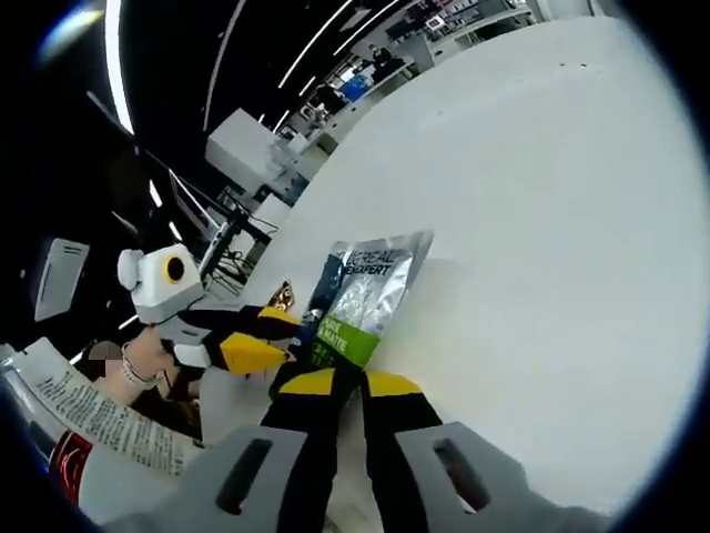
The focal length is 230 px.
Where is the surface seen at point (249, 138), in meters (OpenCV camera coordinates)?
(-1.877, -2.369, 3.544)

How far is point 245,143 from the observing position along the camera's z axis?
139.22 inches

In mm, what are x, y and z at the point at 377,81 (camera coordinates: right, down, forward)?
(264, -1888, 1829)

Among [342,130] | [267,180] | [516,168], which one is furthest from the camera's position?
[267,180]

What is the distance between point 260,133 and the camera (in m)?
3.59

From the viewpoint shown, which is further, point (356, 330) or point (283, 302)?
point (283, 302)

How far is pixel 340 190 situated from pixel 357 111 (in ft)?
7.62

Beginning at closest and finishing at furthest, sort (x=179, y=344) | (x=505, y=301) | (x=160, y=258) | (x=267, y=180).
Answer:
(x=505, y=301), (x=179, y=344), (x=160, y=258), (x=267, y=180)

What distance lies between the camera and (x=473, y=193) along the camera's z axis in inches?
5.43

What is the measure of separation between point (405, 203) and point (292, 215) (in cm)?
41.3

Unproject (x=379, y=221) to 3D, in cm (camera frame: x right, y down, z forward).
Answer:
(2.6, -4.2, 21.3)

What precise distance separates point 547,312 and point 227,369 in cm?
19.9

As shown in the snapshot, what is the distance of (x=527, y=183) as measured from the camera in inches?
4.14

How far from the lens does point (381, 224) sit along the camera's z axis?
0.683 ft

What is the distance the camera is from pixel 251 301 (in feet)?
1.34

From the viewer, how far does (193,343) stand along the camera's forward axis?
0.477 ft

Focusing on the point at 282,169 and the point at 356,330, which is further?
the point at 282,169

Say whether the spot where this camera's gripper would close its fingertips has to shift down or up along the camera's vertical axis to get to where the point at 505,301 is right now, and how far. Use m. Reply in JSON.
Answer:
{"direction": "up", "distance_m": 0.040}

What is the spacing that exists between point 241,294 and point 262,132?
423.8cm

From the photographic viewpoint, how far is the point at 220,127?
337.1 centimetres

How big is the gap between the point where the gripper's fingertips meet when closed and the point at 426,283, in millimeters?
56

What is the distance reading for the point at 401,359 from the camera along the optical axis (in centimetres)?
11.4

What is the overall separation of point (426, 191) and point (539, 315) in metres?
0.14

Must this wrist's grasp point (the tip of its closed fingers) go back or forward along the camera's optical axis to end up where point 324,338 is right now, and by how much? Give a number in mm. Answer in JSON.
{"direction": "forward", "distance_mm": 28}

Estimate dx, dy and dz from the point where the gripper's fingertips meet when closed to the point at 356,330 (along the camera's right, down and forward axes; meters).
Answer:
(-0.008, -0.020, 0.003)

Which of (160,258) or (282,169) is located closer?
(160,258)

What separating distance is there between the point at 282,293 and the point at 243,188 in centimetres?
467.0
